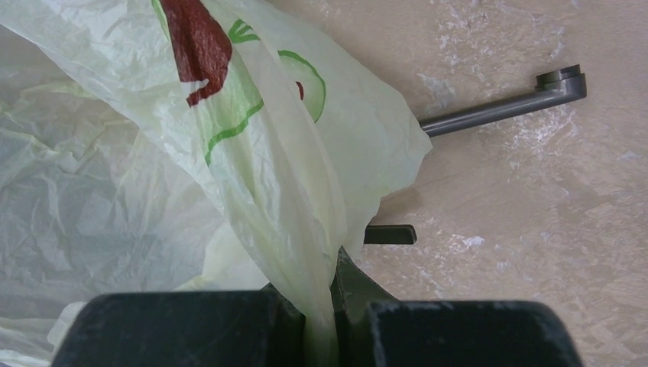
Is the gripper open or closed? The gripper looks closed, pinching part of the bag.
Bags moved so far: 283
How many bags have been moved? 283 bags
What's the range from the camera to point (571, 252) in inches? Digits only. 10.0
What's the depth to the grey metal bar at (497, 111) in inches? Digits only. 8.6
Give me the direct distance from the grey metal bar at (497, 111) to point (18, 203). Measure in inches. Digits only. 15.0
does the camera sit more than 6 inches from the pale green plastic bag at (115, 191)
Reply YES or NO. YES
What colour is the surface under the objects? It is a pinkish beige with whitish marks.
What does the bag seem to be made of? It seems to be made of thin plastic.
